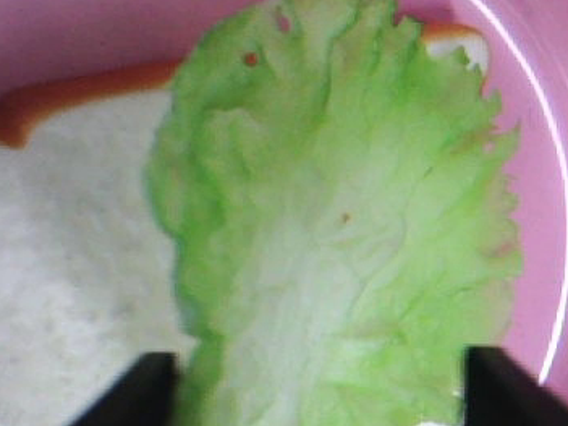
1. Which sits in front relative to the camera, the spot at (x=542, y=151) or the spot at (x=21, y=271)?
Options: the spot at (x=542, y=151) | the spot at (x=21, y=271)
the spot at (x=21, y=271)
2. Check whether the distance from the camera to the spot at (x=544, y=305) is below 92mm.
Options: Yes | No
No
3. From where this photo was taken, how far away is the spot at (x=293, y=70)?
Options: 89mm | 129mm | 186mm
129mm
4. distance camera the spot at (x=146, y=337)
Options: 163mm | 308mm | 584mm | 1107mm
163mm
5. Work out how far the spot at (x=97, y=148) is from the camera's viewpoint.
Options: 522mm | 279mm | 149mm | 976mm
149mm
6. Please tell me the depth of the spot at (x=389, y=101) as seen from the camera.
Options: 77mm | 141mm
141mm
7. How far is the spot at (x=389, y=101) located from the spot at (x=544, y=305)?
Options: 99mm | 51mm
99mm
